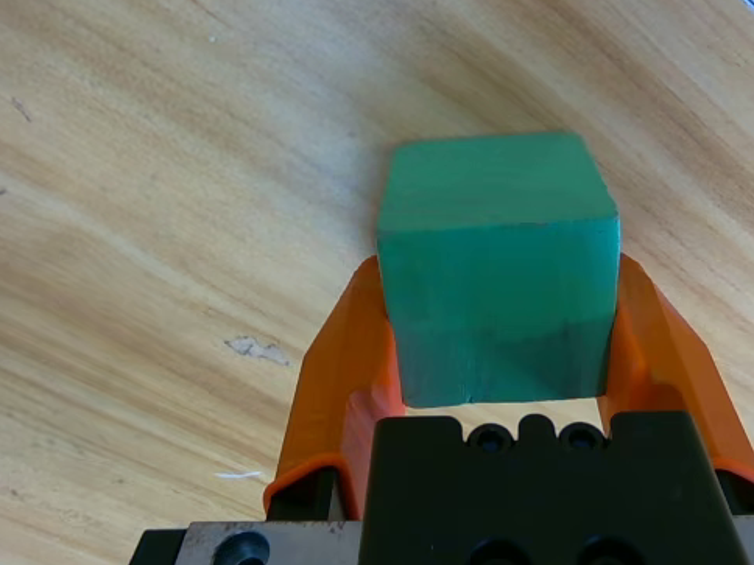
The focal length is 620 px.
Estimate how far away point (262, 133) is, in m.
0.14
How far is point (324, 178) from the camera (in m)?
0.14
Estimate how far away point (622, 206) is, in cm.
14.4
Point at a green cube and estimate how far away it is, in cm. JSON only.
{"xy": [497, 226], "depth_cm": 10.2}
